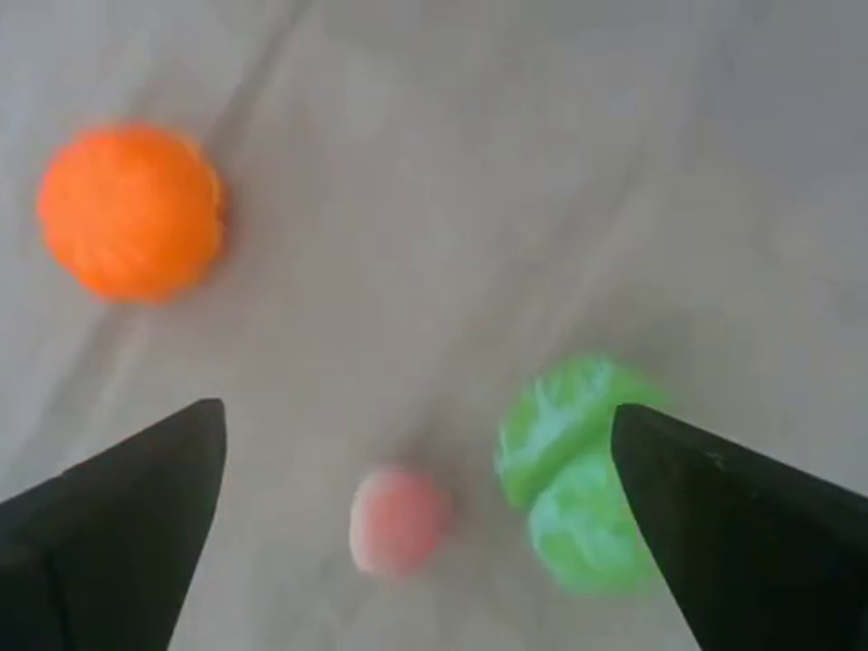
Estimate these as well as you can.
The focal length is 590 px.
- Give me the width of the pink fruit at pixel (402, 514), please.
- Approx. 2.8cm.
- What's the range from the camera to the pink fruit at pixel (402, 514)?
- Approx. 16.5cm.
